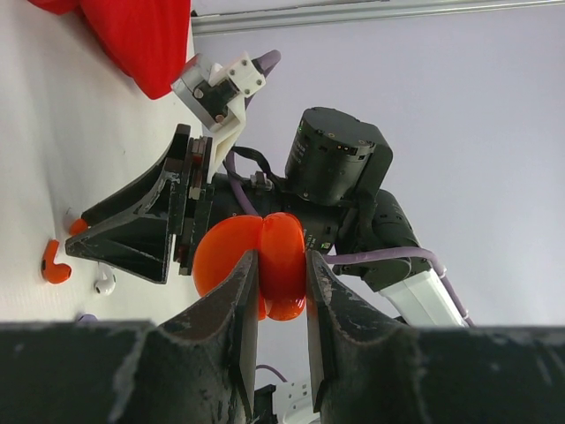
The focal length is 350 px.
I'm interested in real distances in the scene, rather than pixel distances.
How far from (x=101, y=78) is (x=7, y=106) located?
0.137m

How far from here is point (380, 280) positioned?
288 mm

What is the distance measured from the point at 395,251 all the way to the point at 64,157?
0.275 m

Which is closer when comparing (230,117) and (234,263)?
(234,263)

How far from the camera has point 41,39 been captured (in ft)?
0.858

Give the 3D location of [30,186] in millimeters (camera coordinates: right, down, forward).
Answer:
(-180, -17, 237)

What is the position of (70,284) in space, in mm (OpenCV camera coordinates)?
(-173, 58, 270)

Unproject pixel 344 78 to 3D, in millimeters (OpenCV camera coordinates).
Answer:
(134, -316, 816)

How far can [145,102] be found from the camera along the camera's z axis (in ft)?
1.489

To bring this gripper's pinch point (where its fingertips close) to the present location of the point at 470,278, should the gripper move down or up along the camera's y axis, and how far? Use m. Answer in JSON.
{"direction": "down", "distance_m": 0.154}

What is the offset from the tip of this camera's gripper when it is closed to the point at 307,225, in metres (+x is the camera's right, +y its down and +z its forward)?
(0.018, -0.008, 0.122)

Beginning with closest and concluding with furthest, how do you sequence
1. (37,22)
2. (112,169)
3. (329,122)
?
(329,122), (37,22), (112,169)

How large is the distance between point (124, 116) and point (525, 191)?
2.996ft

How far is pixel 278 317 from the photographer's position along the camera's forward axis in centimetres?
14.7

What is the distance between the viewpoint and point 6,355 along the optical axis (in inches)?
1.27

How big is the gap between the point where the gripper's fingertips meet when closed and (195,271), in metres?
0.042

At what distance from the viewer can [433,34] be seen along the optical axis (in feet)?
2.650

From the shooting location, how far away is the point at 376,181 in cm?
25.8

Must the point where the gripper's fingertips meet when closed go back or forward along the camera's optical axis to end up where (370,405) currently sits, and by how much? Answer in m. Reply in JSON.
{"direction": "back", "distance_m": 0.094}

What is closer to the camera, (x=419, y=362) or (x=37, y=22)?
(x=419, y=362)

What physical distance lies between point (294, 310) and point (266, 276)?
0.77 inches

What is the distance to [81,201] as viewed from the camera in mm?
296

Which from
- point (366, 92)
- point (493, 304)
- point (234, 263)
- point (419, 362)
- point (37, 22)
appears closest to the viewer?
point (419, 362)

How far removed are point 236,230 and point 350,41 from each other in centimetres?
78.6

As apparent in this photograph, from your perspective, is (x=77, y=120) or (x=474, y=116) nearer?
(x=77, y=120)

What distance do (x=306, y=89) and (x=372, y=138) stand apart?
62.4 cm

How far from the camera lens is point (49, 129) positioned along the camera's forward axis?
262 millimetres
